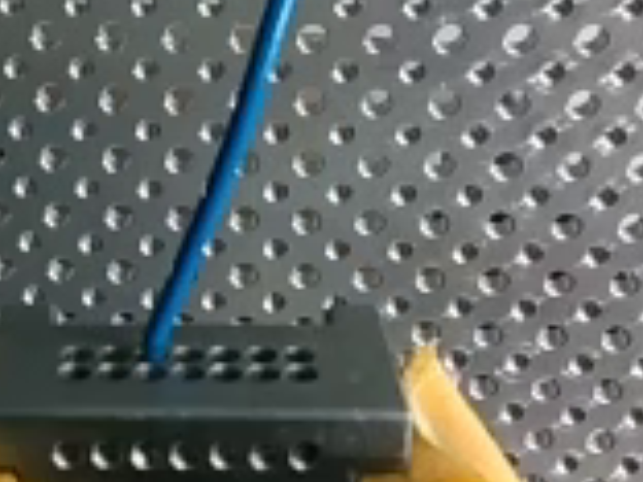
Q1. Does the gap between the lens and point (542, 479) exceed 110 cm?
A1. No.

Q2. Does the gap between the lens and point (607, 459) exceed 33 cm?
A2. Yes.

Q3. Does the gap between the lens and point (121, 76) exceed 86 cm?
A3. No.

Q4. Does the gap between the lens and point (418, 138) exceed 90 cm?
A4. No.

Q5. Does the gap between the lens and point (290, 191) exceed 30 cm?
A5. Yes.

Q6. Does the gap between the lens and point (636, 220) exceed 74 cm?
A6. No.

